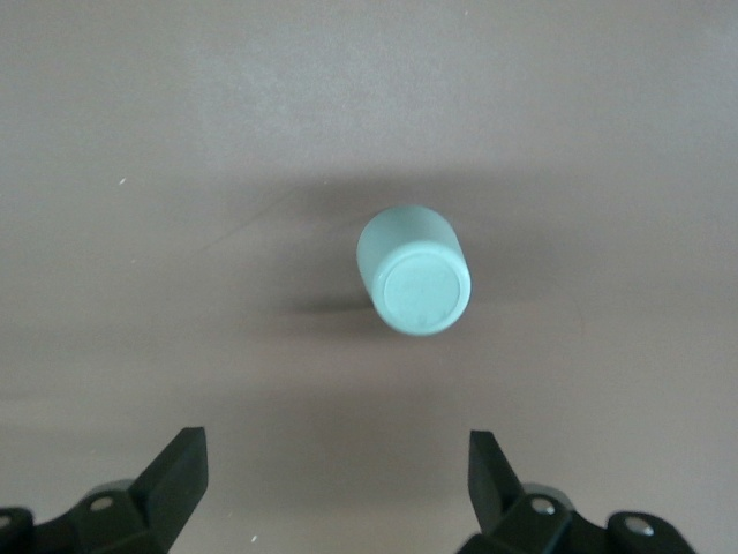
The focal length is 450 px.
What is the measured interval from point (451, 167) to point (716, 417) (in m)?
0.318

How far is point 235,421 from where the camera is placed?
369 millimetres

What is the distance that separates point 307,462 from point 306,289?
0.157m

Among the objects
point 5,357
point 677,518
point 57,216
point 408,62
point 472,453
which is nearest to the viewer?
point 472,453

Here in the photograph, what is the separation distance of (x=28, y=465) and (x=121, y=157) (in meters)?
0.280

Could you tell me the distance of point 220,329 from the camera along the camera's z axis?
0.344 m

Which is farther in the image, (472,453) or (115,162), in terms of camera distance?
(115,162)

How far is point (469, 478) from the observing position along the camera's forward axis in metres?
0.145

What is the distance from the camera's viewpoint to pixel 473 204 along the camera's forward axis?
12.62 inches

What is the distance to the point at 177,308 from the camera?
338 mm

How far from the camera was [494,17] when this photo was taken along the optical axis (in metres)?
0.285

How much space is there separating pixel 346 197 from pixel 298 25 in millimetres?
113

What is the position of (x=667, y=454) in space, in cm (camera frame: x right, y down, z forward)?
(26.1, 15.5, 39.0)

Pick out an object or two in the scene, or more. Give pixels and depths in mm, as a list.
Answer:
- cup (414, 270): 249 mm

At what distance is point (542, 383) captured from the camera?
1.200 feet

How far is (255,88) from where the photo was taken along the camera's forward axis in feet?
0.963

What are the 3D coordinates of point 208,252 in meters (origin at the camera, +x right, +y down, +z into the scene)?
(-0.120, -0.019, 0.326)

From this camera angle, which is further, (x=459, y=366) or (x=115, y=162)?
(x=459, y=366)
